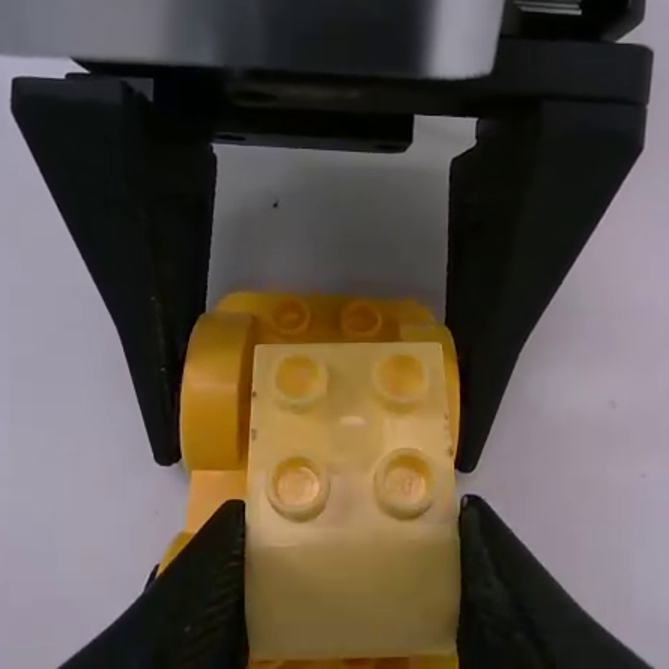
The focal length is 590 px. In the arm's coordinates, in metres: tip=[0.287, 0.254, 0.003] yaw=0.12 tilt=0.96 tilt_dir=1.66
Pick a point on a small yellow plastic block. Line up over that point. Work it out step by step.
Small yellow plastic block: pixel (351, 495)
Where the gripper would land: (351, 531)
Offset right in the image ~ -0.001 m
Offset up in the image ~ 0.004 m
Image right, in the arm's axes = (cos(yaw), sin(yaw)) = (cos(0.12), sin(0.12)) = (0.993, 0.120)
Image up, in the arm's axes = (-sin(yaw), cos(yaw)) = (-0.120, 0.993)
Move = offset right * image right + offset up * image up = -0.001 * (0.993, 0.120) + 0.004 * (-0.120, 0.993) = (-0.001, 0.004) m
Goal = tip + move = (0.287, 0.254) + (-0.001, 0.004) = (0.286, 0.258) m
Distance to move = sqrt((-0.001)**2 + 0.004**2) = 0.004 m
Lined up to begin with (within 0.02 m)? 0.004 < 0.02, so yes
